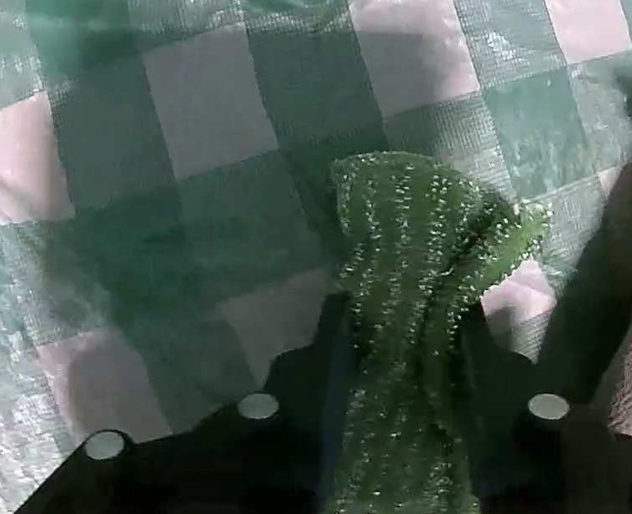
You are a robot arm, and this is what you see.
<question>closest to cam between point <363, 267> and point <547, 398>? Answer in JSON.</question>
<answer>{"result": "point <547, 398>"}</answer>
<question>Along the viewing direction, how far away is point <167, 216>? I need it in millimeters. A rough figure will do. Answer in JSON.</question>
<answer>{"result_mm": 129}</answer>
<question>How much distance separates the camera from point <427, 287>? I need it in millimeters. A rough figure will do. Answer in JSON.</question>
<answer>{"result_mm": 111}</answer>
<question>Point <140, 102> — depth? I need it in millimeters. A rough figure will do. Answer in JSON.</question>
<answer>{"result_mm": 124}</answer>
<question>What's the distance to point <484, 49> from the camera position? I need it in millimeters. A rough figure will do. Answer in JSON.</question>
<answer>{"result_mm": 128}</answer>
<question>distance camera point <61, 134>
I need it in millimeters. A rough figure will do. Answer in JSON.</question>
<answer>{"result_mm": 123}</answer>
